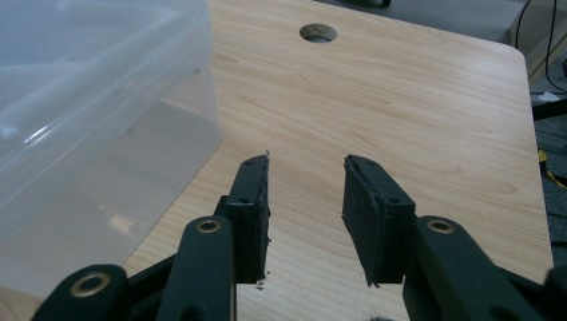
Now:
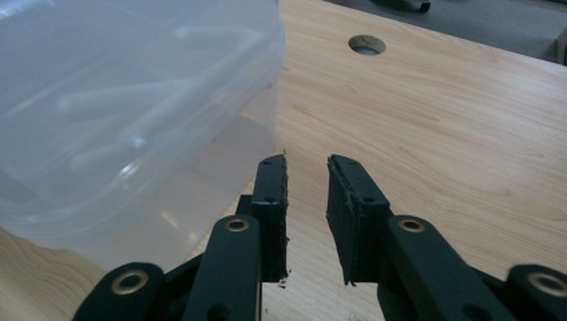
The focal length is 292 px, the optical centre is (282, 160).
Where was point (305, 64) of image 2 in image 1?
[254, 55]
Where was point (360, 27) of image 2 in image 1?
[311, 16]
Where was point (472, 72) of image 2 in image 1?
[423, 55]
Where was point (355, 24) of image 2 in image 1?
[305, 13]
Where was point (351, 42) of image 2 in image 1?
[302, 31]
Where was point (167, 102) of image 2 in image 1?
[52, 85]
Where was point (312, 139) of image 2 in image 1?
[260, 130]
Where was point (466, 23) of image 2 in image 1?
[425, 16]
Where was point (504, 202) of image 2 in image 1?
[456, 180]
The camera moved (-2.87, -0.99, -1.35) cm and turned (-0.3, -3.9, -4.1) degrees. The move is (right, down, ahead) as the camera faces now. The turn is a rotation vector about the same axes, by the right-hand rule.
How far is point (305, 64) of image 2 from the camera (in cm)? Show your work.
In image 1: (254, 55)
Lens distortion: small
Without the rotation = (254, 55) rotated by (0.3, 3.9, 4.1) degrees = (282, 53)
Disparity in x = 282 - 305 = -23 px
Pixels from centre = 282 - 282 = 0 px
Depth = (focal length * move right - pixels from centre * move ahead) / disparity = (292 * (-2.87) - 0 * (-1.35)) / (-23) = (-838.04 - 0) / (-23) = -838.04 / (-23) = 36.4 cm
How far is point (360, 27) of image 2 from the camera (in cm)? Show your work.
In image 1: (311, 16)
Lens distortion: small
Without the rotation = (311, 16) rotated by (0.3, 3.9, 4.1) degrees = (342, 16)
Disparity in x = 342 - 360 = -18 px
Pixels from centre = 342 - 282 = 60 px
Depth = (focal length * move right - pixels from centre * move ahead) / disparity = (292 * (-2.87) - 60 * (-1.35)) / (-18) = (-838.04 - (-81)) / (-18) = -757.04 / (-18) = 42.1 cm
